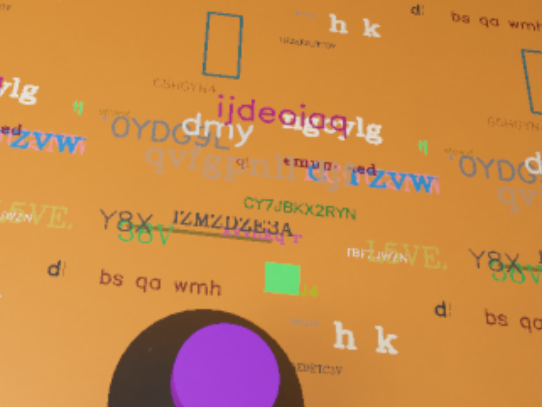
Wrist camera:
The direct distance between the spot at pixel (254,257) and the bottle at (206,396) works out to 20 centimetres.
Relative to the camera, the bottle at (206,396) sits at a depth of 19 centimetres.
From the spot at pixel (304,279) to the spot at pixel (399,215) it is 7 centimetres.
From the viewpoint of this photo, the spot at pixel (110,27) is 44 centimetres away.
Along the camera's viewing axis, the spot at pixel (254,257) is 39 centimetres out.
